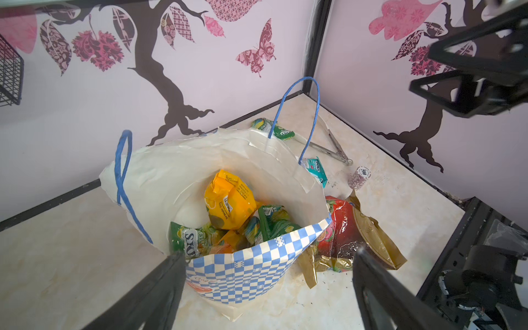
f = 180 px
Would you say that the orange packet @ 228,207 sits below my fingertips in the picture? no
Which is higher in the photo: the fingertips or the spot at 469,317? the fingertips
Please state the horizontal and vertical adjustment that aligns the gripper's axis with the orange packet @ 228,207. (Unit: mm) 87 mm to the left; 202 mm down
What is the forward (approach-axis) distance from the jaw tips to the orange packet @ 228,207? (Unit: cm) 27.2 cm
